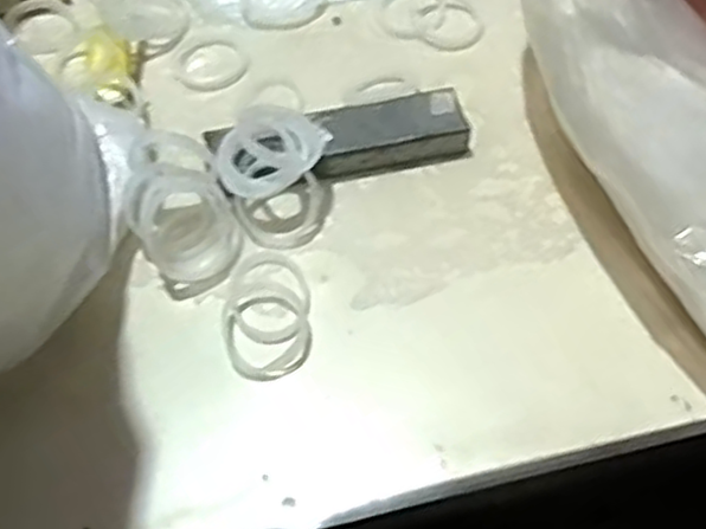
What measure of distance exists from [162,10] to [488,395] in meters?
0.438

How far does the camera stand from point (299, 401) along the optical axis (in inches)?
20.89

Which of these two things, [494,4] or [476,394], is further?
[494,4]

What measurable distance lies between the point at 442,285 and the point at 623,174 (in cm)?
13.7

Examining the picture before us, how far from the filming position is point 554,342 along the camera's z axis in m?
0.546

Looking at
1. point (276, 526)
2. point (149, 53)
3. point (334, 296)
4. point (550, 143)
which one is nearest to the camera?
point (276, 526)

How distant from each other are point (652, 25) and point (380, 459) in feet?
1.063

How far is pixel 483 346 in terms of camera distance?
54.6cm

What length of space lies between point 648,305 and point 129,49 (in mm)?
460

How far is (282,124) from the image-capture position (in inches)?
22.89

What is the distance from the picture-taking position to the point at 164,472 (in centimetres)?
50.4

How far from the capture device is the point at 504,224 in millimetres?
594

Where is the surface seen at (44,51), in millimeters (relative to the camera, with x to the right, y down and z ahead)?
(-263, -182, 701)

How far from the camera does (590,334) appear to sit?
547mm

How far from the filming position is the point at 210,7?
716 millimetres

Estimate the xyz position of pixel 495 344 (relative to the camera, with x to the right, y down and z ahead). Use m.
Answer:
(0.093, 0.052, 0.546)

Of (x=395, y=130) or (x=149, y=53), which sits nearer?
(x=395, y=130)

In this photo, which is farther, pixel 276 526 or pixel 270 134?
pixel 270 134

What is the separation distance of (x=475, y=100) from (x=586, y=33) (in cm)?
12.6

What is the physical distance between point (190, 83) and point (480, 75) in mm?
235

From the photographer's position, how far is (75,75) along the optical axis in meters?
0.682

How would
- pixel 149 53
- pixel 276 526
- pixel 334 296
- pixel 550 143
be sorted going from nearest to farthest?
pixel 276 526 → pixel 334 296 → pixel 550 143 → pixel 149 53

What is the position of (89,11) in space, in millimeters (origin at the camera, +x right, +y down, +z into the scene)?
(-231, -222, 721)
